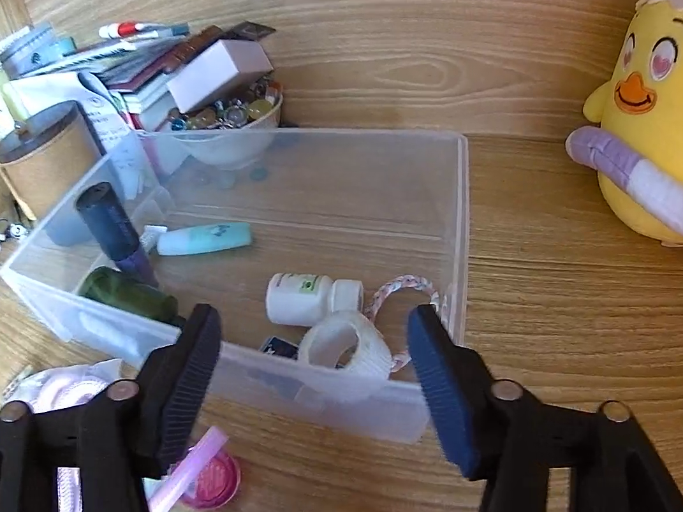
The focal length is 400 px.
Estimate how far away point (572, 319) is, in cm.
19.0
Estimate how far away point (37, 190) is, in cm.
27.6
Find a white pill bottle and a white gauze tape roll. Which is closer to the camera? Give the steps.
White pill bottle: pixel (295, 298), depth ~ 20.2 cm
White gauze tape roll: pixel (345, 329), depth ~ 17.8 cm
Comparison: 17.8 < 20.2
Answer: white gauze tape roll
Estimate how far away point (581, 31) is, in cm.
24.8
